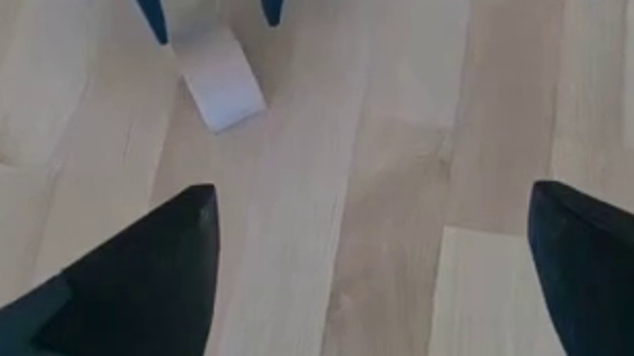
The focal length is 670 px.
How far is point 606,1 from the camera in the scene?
0.347 m

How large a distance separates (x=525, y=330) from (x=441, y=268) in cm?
4.7

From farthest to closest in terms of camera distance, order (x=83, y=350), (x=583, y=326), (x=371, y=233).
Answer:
(x=371, y=233), (x=583, y=326), (x=83, y=350)

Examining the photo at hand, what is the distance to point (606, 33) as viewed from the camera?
13.51 inches

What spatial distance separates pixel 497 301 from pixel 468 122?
8.7 centimetres

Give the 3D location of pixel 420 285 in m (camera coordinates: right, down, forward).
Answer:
(0.049, 0.050, 0.321)

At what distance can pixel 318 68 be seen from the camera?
13.50 inches

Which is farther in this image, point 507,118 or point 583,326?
point 507,118

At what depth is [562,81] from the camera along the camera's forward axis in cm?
33.9

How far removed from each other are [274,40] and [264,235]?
0.102m

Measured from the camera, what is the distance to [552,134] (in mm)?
333

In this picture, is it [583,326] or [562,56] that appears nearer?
[583,326]

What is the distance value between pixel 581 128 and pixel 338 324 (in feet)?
0.505

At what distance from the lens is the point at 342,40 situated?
345 millimetres

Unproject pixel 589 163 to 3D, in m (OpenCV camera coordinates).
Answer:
(0.134, -0.008, 0.330)

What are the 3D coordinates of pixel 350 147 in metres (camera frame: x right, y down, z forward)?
(0.017, -0.016, 0.334)

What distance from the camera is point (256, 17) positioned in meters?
0.349

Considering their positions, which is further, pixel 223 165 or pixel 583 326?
pixel 223 165

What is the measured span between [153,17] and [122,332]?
10.14 inches

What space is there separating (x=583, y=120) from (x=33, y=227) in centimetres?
27.8

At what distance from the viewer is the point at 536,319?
1.040 feet

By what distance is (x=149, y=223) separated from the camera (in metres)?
0.090

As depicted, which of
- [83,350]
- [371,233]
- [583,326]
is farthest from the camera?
[371,233]
